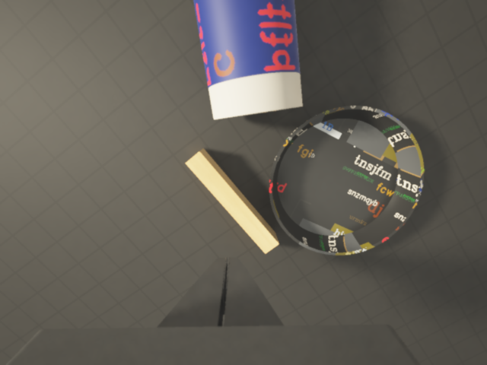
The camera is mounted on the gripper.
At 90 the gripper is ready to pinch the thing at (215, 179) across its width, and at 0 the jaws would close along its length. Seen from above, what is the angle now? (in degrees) Roughly 51°.
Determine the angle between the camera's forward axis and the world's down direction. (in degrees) Roughly 15°.
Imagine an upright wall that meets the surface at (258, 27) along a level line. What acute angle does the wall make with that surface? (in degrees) Roughly 82°.
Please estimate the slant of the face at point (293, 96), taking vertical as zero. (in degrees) Roughly 45°.
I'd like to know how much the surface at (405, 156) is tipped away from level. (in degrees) Roughly 65°.
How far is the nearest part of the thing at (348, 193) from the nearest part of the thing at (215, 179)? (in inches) Roughly 0.3 in.
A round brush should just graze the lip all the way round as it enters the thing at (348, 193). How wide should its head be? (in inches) Roughly 3.4 in.
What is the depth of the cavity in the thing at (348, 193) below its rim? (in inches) Roughly 0.5 in.
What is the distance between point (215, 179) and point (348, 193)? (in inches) Roughly 3.4 in.
